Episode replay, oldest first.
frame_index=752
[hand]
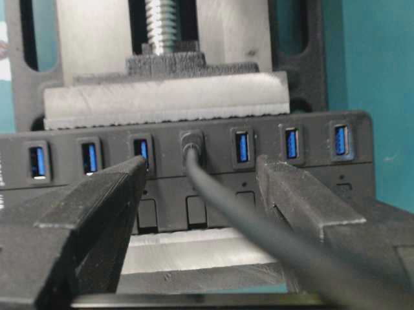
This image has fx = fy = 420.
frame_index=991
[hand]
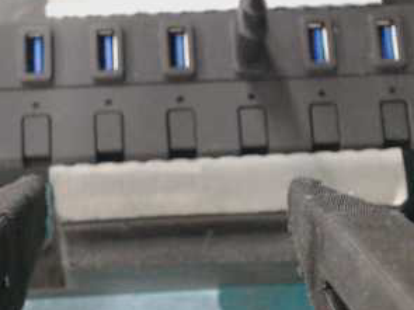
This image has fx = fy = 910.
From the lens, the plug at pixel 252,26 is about 25 cm away.
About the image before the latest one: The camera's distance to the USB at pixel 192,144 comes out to 17 cm.
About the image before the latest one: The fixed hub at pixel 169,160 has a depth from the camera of 17 cm.
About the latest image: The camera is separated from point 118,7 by 27 cm.
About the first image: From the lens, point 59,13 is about 19 cm away.
